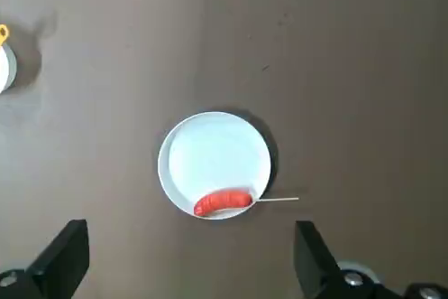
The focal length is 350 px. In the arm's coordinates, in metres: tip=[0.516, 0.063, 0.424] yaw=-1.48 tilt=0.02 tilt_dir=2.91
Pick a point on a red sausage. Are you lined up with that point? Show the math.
Red sausage: at (228, 199)
Spot straight below the gripper: (210, 100)
Offset right in the image ≈ 0.029 m
Offset up in the image ≈ -0.158 m
Image right, in the arm's axes = (cos(yaw), sin(yaw)) = (cos(-1.48), sin(-1.48)) = (0.091, -0.996)
Image up, in the arm's axes = (-sin(yaw), cos(yaw)) = (0.996, 0.091)
Move = offset right × image right + offset up × image up = 0.029 × (0.091, -0.996) + (-0.158) × (0.996, 0.091) = (-0.155, -0.043) m
Target = tip + move = (0.516, 0.063) + (-0.155, -0.043) = (0.361, 0.020) m
Length of the move = √((-0.155)² + (-0.043)²) = 0.161 m
Lined up (within 0.02 m)? 0.161 ≥ 0.02, so no
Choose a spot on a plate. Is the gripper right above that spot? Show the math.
Plate: at (214, 152)
Spot straight below the gripper: (210, 100)
Offset right in the image ≈ 0.006 m
Offset up in the image ≈ -0.086 m
Image right, in the arm's axes = (cos(yaw), sin(yaw)) = (cos(-1.48), sin(-1.48)) = (0.091, -0.996)
Image up, in the arm's axes = (-sin(yaw), cos(yaw)) = (0.996, 0.091)
Move = offset right × image right + offset up × image up = 0.006 × (0.091, -0.996) + (-0.086) × (0.996, 0.091) = (-0.085, -0.014) m
Target = tip + move = (0.516, 0.063) + (-0.085, -0.014) = (0.431, 0.049) m
Length of the move = √((-0.085)² + (-0.014)²) = 0.086 m
Lined up (within 0.02 m)? 0.086 ≥ 0.02, so no
